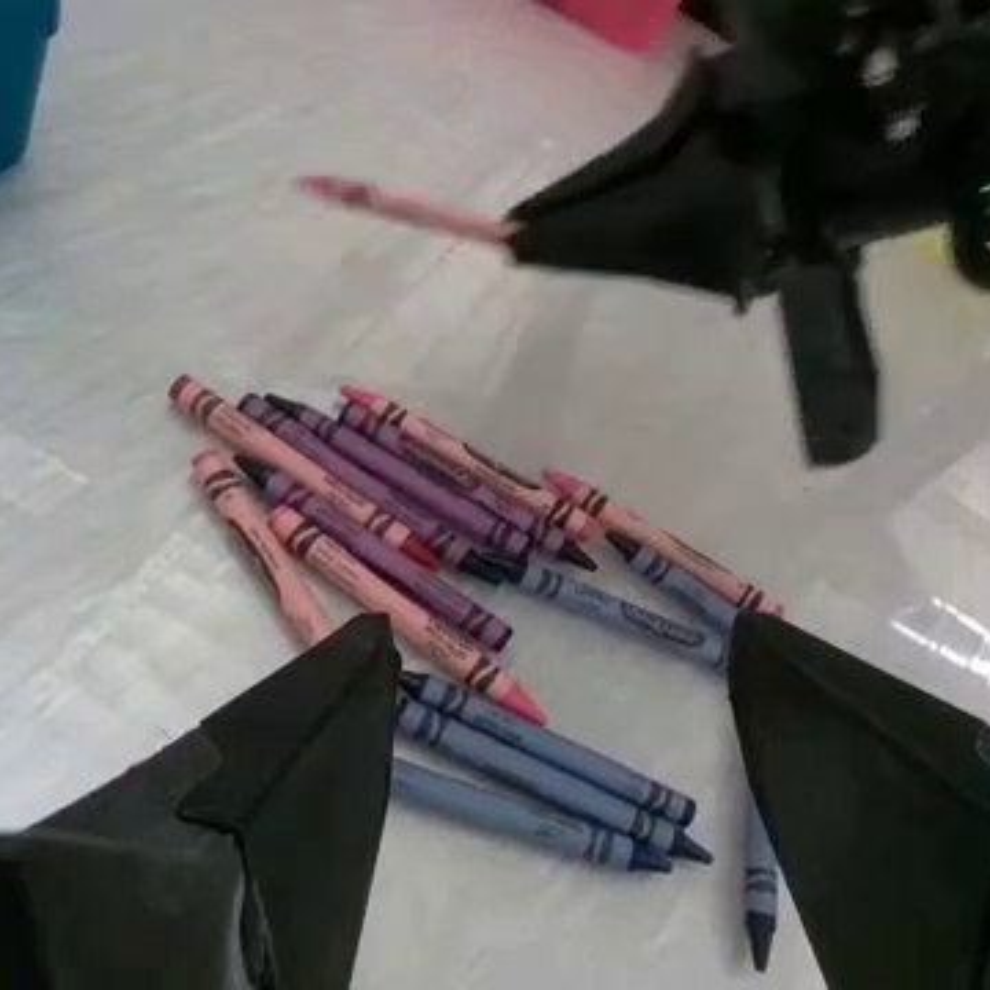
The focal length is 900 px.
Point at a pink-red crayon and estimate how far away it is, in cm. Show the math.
Position in the image: (303, 537)
Endpoints: (269, 514), (543, 722)
Apparent size = sqrt((543 - 269)^2 + (722 - 514)^2) = 344 px
Actual size ≈ 8.9 cm
Distance from the camera = focal length * actual size / apparent size = 900 * 8.9 / 344 = 23.3 cm
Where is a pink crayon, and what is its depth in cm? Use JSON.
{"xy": [622, 521], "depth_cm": 28.9}
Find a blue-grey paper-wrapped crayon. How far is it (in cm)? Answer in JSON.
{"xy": [427, 787], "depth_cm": 20.8}
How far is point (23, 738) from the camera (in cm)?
18.8
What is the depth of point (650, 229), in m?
0.27
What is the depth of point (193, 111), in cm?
34.3
